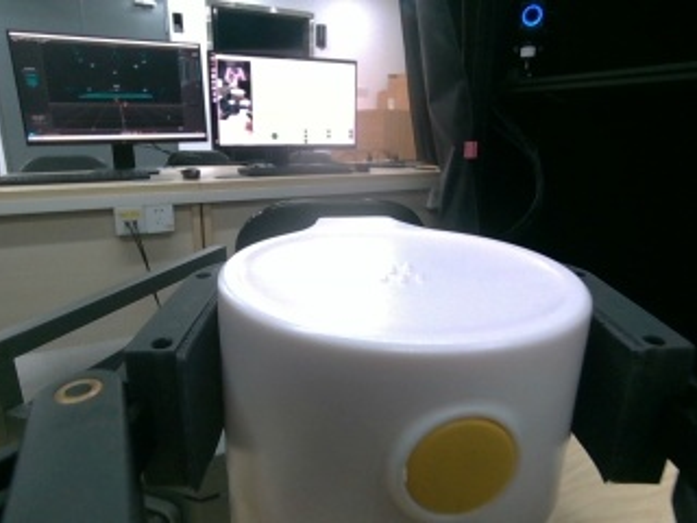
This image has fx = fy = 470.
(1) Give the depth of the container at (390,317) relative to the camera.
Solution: 0.06 metres
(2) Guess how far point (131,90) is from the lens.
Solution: 1.67 metres
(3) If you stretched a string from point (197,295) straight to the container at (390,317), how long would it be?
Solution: 0.04 metres
